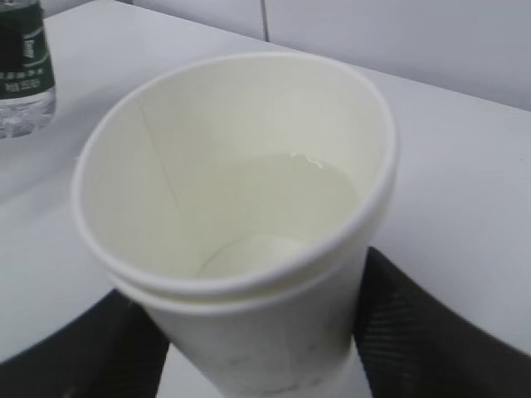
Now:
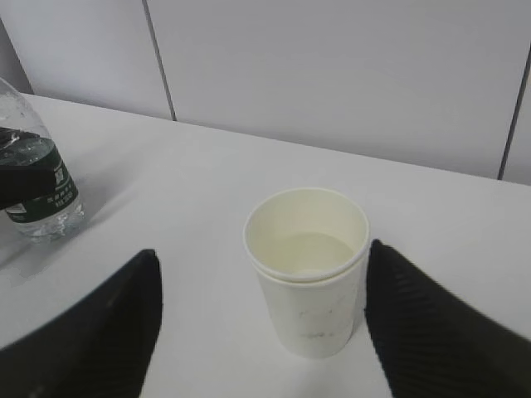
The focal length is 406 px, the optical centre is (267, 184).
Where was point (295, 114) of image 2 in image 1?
[428, 40]
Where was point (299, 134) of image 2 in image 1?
[428, 71]
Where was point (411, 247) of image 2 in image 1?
out of view
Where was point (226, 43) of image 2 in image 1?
out of view
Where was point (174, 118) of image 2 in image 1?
[266, 39]
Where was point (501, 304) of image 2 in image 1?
out of view
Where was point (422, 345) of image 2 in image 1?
on the gripper
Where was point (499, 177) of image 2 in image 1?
out of view
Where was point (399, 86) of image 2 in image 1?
out of view
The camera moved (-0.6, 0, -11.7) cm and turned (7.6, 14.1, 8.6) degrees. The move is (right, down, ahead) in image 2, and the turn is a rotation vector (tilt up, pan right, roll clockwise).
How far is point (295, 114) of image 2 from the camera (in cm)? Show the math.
In image 1: (428, 40)
Lens distortion: small
Corrected for the turn = (428, 40) rotated by (-7.6, -14.1, -8.6) degrees = (300, 91)
Parallax in y = 91 - 114 = -23 px
Pixels from centre = 91 - 184 = -93 px
Depth = (focal length * move down - pixels from centre * move ahead) / parallax = (406 * 0 - (-93) * (-11.7)) / (-23) = (0 - 1088.1) / (-23) = -1088.1 / (-23) = 47.3 cm
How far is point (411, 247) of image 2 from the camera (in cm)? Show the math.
In image 1: out of view, so can't triangulate
Depth: about 32.9 cm
